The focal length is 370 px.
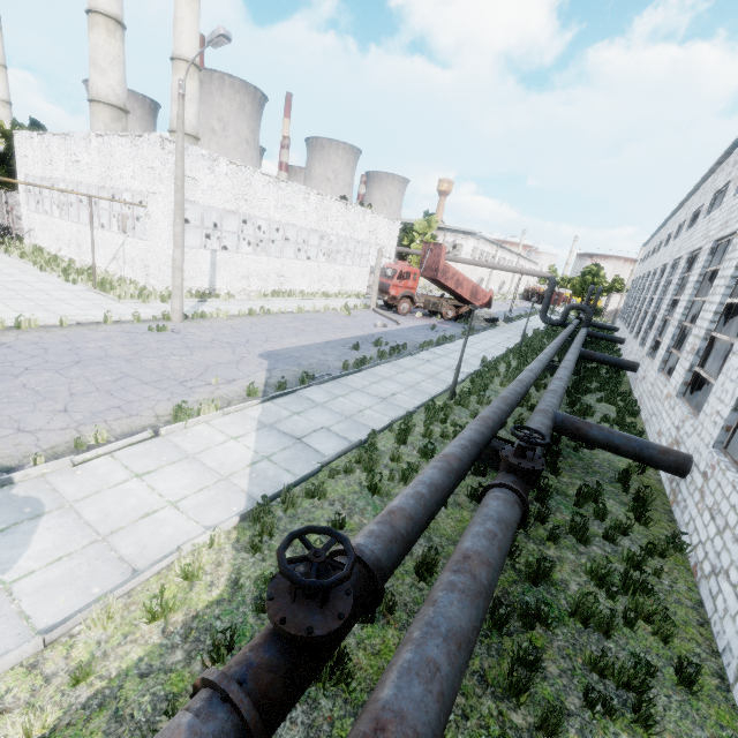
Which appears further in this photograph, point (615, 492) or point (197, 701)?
point (615, 492)

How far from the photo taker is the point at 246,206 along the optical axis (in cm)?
2355

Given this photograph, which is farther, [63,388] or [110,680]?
[63,388]

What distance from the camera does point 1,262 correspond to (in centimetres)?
2150

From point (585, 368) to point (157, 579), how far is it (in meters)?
23.2

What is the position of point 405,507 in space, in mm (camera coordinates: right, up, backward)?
(476, -1823, -4840)

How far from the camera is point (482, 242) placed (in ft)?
206

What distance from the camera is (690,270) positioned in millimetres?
17906

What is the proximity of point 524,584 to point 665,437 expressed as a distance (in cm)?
830

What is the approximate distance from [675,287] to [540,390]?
9292 millimetres

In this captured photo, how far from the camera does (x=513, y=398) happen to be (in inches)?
402

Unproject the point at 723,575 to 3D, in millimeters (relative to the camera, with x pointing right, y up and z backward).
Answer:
(5428, -3168, -5648)

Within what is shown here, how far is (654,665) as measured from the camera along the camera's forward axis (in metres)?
4.52

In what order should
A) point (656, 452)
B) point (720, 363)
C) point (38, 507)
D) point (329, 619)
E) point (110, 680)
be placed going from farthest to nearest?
point (720, 363)
point (656, 452)
point (38, 507)
point (110, 680)
point (329, 619)

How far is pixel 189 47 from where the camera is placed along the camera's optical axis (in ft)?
115

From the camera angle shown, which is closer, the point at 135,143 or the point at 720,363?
the point at 720,363

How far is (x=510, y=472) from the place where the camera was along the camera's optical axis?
6.20m

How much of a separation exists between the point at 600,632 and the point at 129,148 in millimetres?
26476

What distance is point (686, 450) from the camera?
891cm

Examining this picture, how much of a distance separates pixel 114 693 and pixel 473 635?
3.45 meters

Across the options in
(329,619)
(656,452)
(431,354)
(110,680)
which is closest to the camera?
(329,619)

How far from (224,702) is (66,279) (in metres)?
23.8

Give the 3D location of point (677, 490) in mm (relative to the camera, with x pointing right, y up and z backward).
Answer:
(7177, -2831, -8586)
